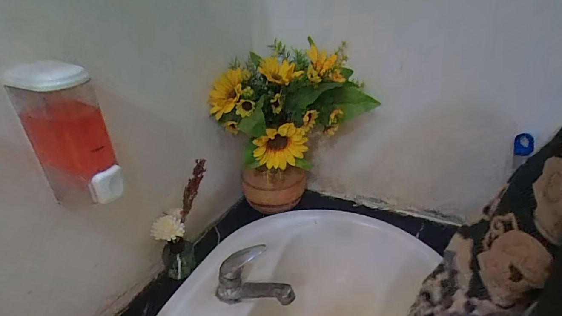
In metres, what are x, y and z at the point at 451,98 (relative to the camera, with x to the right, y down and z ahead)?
(0.348, -0.122, 0.673)

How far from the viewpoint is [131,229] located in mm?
481

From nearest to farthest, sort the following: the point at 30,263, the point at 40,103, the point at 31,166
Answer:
the point at 40,103
the point at 31,166
the point at 30,263

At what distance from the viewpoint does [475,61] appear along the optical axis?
61.5 centimetres

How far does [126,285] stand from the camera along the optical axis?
49.6 cm

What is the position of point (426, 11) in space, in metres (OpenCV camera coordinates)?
(0.217, -0.219, 0.494)

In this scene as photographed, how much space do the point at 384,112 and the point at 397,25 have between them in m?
0.204

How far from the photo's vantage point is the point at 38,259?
388mm

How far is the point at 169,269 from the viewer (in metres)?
0.550

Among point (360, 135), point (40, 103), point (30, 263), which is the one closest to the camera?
point (40, 103)

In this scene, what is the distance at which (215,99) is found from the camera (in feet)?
1.931

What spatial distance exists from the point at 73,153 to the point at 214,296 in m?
0.306

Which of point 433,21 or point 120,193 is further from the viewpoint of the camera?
point 433,21

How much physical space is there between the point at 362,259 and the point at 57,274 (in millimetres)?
485

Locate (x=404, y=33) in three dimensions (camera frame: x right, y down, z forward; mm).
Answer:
(193, -194, 515)

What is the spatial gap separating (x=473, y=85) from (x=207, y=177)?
1.792 feet

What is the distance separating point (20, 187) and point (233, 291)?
0.992 feet

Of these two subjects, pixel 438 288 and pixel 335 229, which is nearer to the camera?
pixel 438 288

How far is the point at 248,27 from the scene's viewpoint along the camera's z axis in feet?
1.949

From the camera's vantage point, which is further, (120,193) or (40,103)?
(120,193)

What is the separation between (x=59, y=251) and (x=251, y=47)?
48.5cm

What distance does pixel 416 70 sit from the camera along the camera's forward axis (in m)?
0.603

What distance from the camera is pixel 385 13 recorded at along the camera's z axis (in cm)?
45.7
